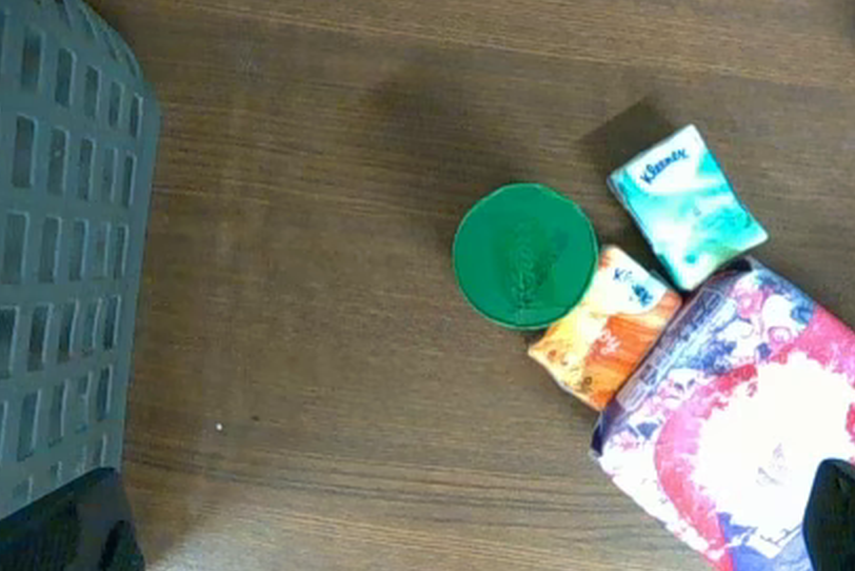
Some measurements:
If the gripper were lined up over the green lid but meant to reach the teal packet at (670, 186), which way should it shift in the image, right or left?

right

If a detector's box slid from the teal packet at (670, 186) onto the green lid by mistake, did it slide right or left?

left

